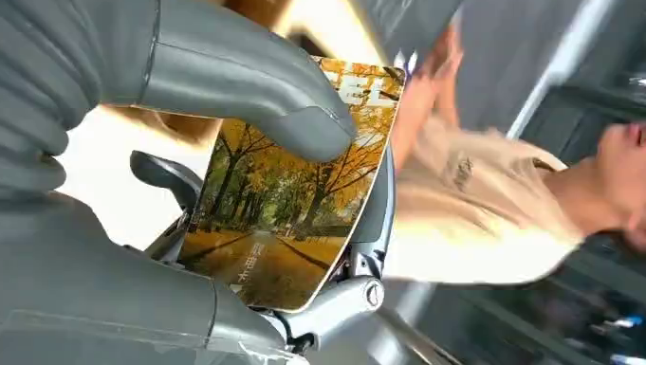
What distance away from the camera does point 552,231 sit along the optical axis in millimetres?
550

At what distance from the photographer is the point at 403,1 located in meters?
0.509

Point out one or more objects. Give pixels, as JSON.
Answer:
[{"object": "card", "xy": [288, 194]}]

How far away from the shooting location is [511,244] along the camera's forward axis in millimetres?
547

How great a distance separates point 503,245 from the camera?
0.547 meters

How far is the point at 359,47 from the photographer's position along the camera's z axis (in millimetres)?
486

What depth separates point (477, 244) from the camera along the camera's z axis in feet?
1.800

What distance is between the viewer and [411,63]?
56.9cm

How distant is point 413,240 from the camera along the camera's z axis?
562 mm

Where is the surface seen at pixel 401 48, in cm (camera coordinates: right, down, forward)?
(10.4, -17.6, 54.3)
